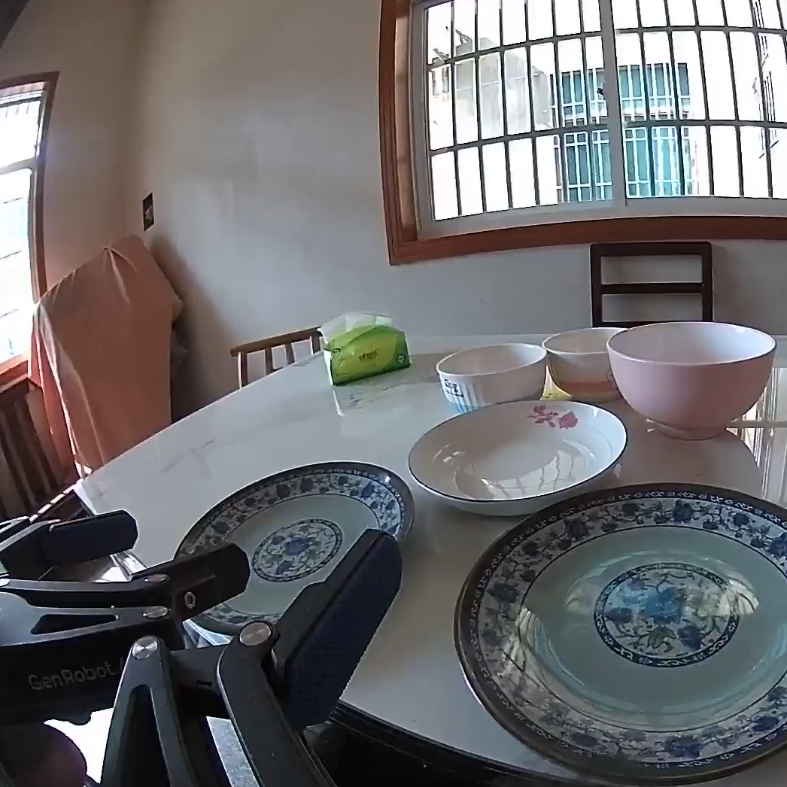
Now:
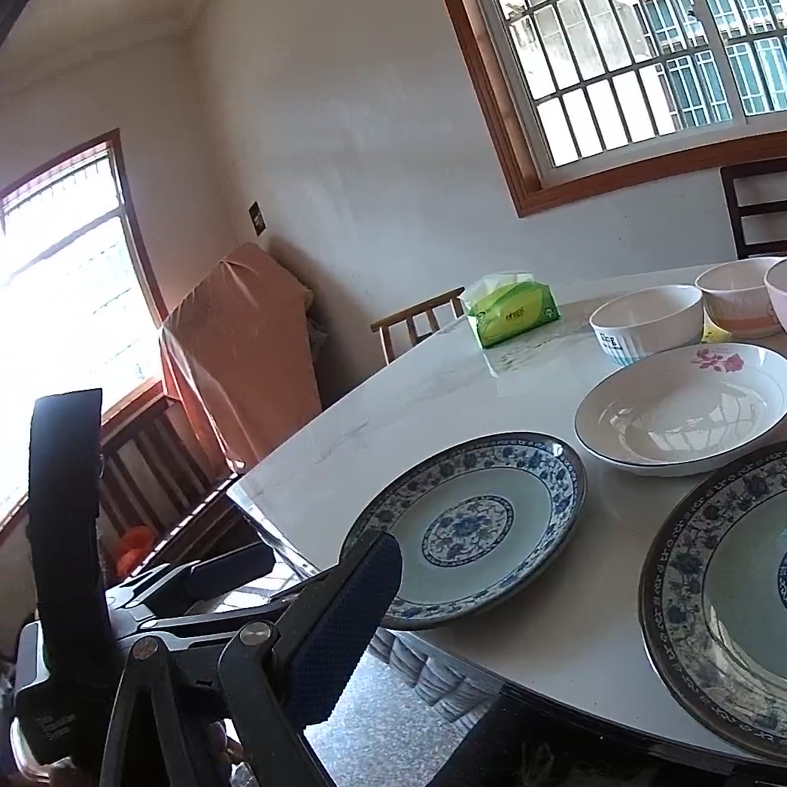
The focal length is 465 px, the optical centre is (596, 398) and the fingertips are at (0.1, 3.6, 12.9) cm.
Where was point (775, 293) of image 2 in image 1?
[614, 356]
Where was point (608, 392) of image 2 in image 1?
[445, 434]
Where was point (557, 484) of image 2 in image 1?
[386, 514]
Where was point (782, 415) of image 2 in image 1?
[606, 466]
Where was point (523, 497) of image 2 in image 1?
[352, 524]
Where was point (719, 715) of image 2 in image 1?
[535, 731]
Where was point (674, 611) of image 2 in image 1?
[490, 634]
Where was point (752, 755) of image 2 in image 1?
[570, 772]
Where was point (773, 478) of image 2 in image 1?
[593, 522]
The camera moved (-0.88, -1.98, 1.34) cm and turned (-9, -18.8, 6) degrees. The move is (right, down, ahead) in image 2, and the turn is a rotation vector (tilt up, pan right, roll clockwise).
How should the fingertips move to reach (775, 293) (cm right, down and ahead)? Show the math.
In image 1: (614, 356)
Lens distortion: too large to triangulate
Depth ≈ 32.5 cm
Right of the camera ≈ 13.5 cm
Down from the camera ≈ -7.9 cm
From the fingertips = (right, down, depth) - fingertips = (13.5, -7.9, 32.5) - (0.1, 3.6, 12.9) = (13.4, -11.5, 19.6) cm
Would the fingertips close on that exact spot? no
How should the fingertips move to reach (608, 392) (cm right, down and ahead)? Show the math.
In image 1: (445, 434)
Lens distortion: too large to triangulate
Depth ≈ 38.9 cm
Right of the camera = (x - centre x) × depth / focal length = (608 - 596) × 38.9 / 465 = 1.0 cm
Down from the camera = (y - centre y) × depth / focal length = (392 - 398) × 38.9 / 465 = -0.5 cm
From the fingertips = (right, down, depth) - fingertips = (1.0, -0.5, 38.9) - (0.1, 3.6, 12.9) = (0.9, -4.1, 26.0) cm
Would the fingertips close on that exact spot? no
